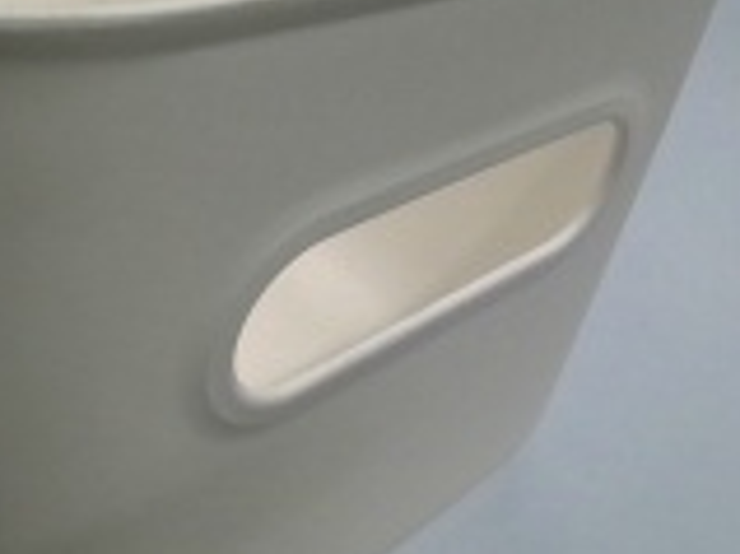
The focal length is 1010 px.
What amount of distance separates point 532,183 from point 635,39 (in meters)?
0.09

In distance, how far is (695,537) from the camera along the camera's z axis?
252 millimetres

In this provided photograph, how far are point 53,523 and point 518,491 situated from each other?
0.15 m

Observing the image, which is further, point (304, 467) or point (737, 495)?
point (737, 495)

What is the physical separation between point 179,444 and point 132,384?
0.054 ft

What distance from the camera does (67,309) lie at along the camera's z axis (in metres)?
0.11

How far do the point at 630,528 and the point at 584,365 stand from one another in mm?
59

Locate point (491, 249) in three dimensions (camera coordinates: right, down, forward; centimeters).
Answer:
(3.0, -0.7, 25.5)

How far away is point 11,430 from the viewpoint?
0.376ft

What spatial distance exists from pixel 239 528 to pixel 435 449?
0.177ft

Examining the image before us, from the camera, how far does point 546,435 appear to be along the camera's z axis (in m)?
0.27

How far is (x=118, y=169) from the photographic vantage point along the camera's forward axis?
9.7cm

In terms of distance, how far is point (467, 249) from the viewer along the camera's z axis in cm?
26.3

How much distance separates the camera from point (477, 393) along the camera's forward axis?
0.20m

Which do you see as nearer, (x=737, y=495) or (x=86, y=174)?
(x=86, y=174)

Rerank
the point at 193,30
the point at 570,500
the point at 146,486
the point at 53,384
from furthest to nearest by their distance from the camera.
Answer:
the point at 570,500, the point at 146,486, the point at 53,384, the point at 193,30

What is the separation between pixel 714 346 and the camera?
0.31 metres

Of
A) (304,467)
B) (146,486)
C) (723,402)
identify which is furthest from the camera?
(723,402)

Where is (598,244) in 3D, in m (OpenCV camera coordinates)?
(0.043, -0.006, 0.196)

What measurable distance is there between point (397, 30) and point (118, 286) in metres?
0.04

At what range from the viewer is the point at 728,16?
543mm

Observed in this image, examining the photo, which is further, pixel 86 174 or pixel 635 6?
pixel 635 6

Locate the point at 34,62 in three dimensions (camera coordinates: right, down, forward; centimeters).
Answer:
(-2.9, -1.8, 8.6)
